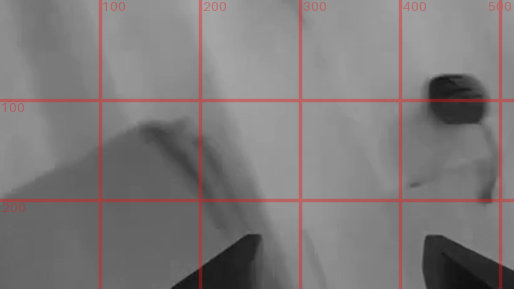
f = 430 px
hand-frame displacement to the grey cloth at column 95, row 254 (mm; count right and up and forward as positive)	[-93, -26, +43]
